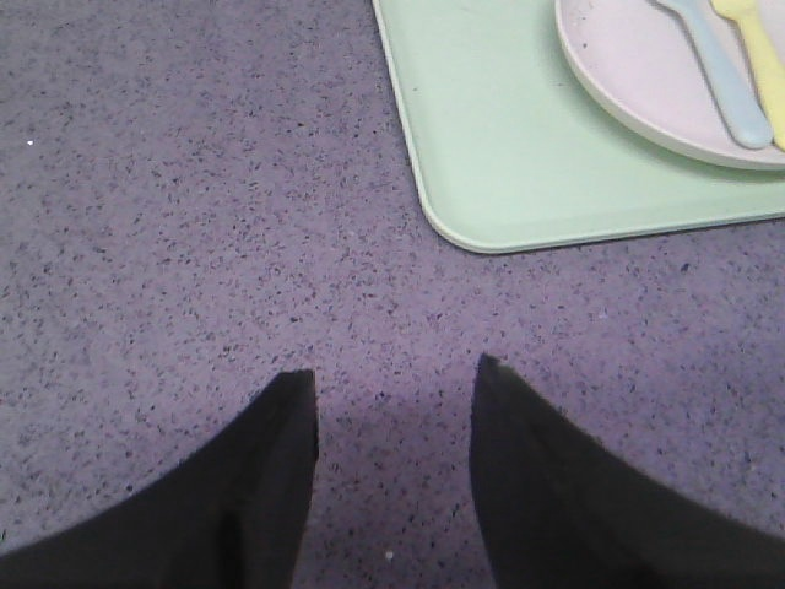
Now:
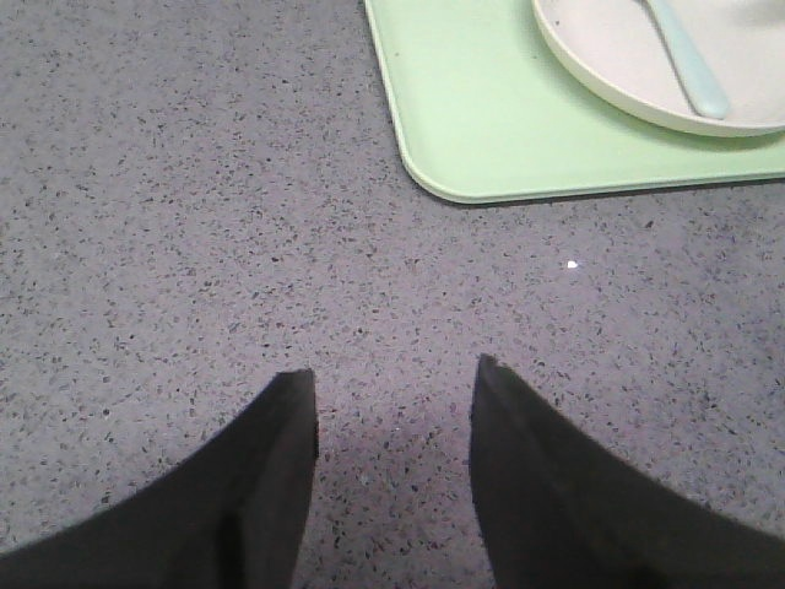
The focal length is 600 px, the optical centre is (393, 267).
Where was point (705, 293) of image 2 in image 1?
[745, 343]
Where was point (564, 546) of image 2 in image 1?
on the gripper
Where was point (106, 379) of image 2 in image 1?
[127, 456]
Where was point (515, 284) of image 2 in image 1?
[543, 338]
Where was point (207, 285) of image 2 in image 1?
[226, 350]
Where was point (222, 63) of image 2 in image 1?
[237, 107]
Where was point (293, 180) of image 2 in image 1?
[311, 233]
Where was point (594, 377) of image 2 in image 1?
[627, 441]
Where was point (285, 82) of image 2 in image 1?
[300, 125]
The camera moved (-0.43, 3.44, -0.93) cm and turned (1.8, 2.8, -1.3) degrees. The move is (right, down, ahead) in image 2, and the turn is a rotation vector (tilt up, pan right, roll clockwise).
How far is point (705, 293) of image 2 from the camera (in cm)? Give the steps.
In image 1: (745, 343)
Lens distortion: small
Corrected for the turn = (745, 343) rotated by (-1.8, -2.8, 1.3) degrees = (706, 367)
Shift in y = 367 - 293 = 74 px
Pixels from centre = 367 - 267 = 100 px
Depth = (focal length × move down - pixels from centre × move ahead) / shift = (600 × 3.44 - 100 × (-0.93)) / 74 = (2064 - (-93)) / 74 = 2157 / 74 = 29.1 cm
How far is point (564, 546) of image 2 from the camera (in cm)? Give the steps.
In image 1: it moves with the camera, so can't triangulate
Depth by eye ≈ 7.1 cm
